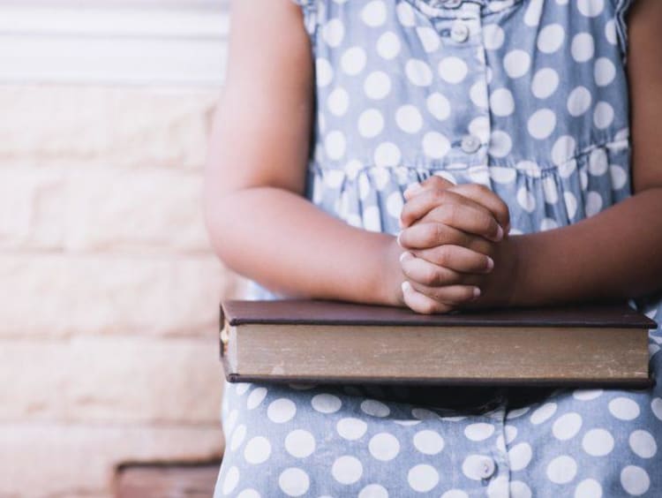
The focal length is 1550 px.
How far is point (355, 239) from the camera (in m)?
0.871
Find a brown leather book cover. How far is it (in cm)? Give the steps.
Pixel: (411, 317)
Endpoints: (221, 310), (655, 324)
Span in the image = sqrt((655 - 221)^2 + (324 - 310)^2) = 434 px
Real span: about 22.0 cm
Distance = focal length * real span / span in the image = 1550 * 22.0 / 434 = 78.6 cm
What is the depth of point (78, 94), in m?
1.058
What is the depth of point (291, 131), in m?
0.956
